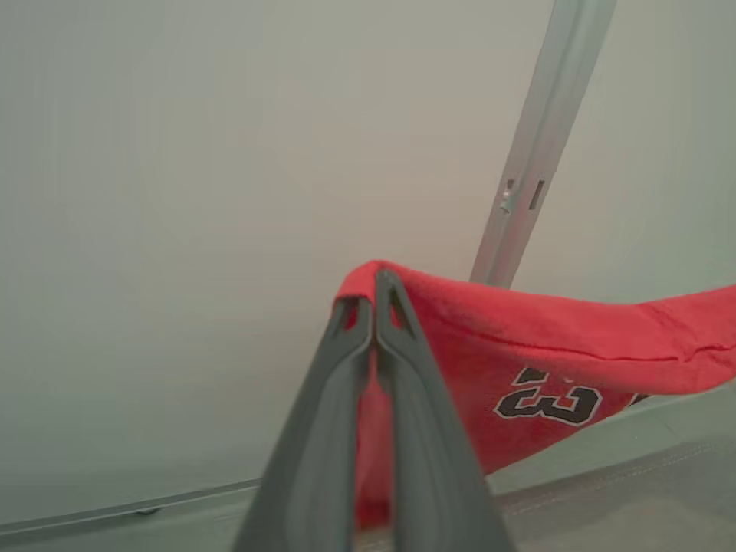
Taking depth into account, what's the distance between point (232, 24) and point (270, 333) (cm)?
approximately 27.1 centimeters
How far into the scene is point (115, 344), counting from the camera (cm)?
approximately 33.8 centimeters
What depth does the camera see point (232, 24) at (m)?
approximately 0.249 meters
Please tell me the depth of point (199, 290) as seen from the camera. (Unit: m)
approximately 0.338 meters
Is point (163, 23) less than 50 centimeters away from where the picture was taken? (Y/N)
Y
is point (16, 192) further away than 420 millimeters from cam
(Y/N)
N
